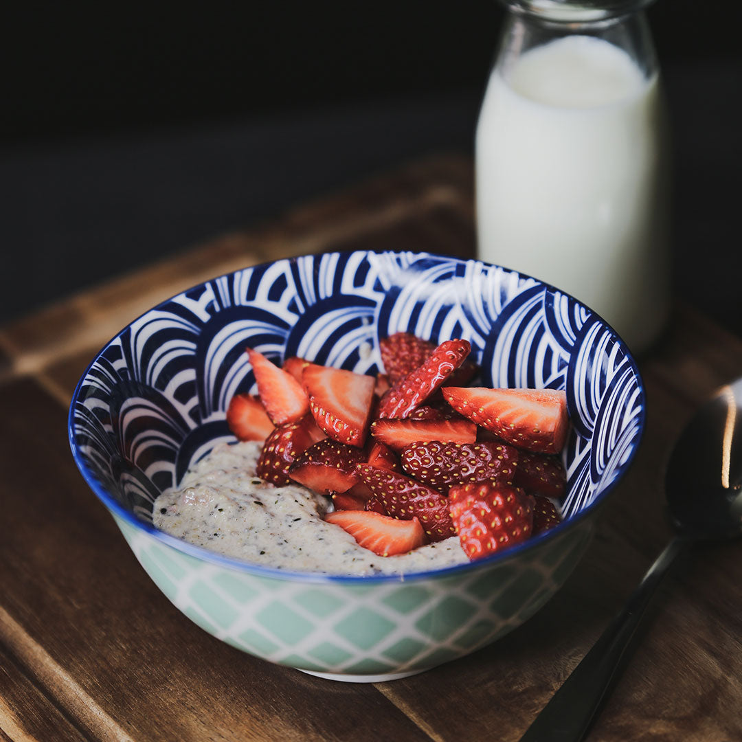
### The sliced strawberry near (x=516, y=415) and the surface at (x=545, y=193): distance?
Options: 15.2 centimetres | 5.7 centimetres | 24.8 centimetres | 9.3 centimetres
9.3 centimetres

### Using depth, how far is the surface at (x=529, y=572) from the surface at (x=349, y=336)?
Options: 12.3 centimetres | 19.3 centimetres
12.3 centimetres

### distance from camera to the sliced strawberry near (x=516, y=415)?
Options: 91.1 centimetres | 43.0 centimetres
43.0 centimetres

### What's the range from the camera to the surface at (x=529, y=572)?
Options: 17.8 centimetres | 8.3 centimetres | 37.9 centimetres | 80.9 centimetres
37.9 centimetres

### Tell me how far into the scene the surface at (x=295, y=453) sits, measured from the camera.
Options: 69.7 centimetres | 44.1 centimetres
44.1 centimetres

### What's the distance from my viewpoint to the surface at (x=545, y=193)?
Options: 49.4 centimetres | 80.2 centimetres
49.4 centimetres

